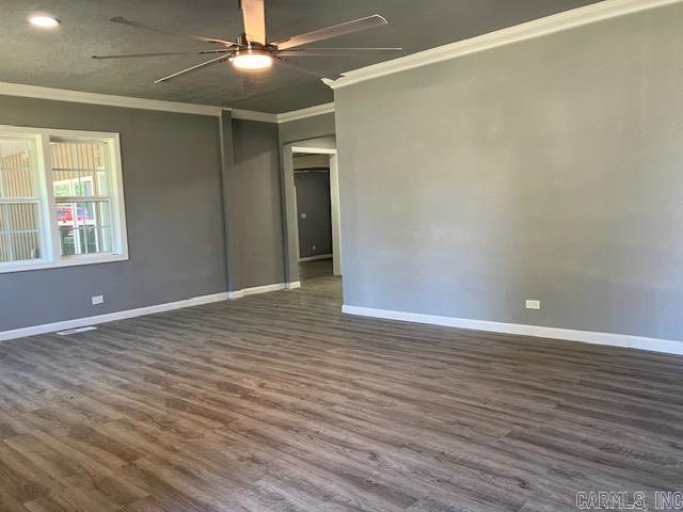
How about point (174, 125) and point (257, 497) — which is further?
point (174, 125)

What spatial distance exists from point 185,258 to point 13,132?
8.54 feet

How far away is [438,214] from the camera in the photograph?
18.4 ft

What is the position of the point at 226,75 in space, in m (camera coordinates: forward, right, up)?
(5.73, -1.27, 2.00)

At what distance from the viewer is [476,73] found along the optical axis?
5.16 meters

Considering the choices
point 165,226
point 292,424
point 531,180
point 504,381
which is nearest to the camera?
point 292,424

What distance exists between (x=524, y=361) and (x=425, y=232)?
6.36 ft

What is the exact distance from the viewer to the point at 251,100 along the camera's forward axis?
7.24m

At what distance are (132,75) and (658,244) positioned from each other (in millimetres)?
5395

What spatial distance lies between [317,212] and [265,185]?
5.46 metres

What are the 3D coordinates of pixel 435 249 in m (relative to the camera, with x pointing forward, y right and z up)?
(5.66, 1.03, 0.08)

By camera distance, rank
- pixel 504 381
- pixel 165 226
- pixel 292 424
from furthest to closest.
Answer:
pixel 165 226, pixel 504 381, pixel 292 424

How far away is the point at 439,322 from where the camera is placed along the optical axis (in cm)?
571

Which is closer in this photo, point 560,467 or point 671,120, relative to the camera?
point 560,467

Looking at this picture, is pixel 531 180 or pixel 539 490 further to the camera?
pixel 531 180

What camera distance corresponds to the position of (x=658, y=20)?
4.11 meters

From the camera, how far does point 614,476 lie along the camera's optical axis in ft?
8.02

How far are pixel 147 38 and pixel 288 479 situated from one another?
3776mm

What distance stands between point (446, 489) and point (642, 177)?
3.25 m

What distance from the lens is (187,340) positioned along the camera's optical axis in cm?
550

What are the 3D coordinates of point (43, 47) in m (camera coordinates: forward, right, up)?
(4.59, -2.64, 1.85)

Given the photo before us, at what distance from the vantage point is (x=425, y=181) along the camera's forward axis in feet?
18.7

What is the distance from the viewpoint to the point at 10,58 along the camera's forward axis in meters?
4.87
